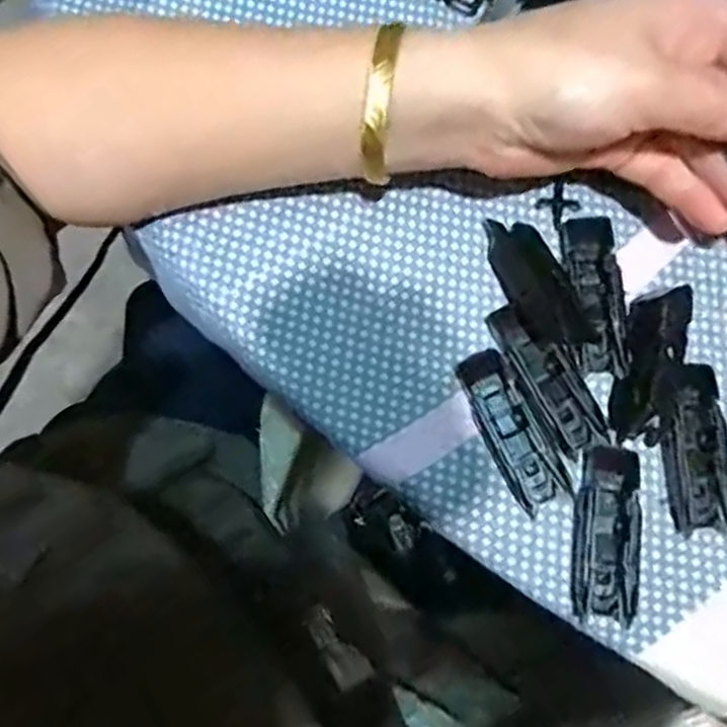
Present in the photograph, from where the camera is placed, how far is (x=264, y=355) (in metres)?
0.308

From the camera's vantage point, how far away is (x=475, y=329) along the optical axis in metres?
0.308

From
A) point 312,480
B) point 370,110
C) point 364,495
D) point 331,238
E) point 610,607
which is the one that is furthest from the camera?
point 364,495

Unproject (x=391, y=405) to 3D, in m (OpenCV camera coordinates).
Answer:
(0.012, 0.018, 0.303)

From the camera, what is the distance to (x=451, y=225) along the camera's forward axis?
0.316 m

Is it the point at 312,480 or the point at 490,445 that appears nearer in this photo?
the point at 490,445

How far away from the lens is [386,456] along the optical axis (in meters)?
0.301

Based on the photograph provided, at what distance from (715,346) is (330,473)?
54.5 centimetres

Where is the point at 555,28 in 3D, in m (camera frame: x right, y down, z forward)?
(0.059, -0.103, 0.224)

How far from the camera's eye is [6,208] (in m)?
0.270

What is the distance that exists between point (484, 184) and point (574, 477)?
5.16 inches

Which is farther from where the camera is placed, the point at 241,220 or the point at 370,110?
the point at 241,220

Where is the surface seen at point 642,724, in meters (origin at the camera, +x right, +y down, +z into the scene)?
(0.185, 0.239, 0.480)

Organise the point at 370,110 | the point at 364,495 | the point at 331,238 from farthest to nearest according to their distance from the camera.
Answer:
the point at 364,495
the point at 331,238
the point at 370,110

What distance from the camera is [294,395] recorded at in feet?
1.006

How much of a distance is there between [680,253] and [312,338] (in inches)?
6.40

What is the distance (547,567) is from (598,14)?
7.92 inches

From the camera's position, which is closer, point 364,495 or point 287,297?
point 287,297

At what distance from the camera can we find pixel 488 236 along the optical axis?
315 mm

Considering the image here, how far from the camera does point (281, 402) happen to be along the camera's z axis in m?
0.528

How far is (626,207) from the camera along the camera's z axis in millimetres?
317

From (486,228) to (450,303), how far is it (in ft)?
0.123

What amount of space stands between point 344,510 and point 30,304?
644 millimetres
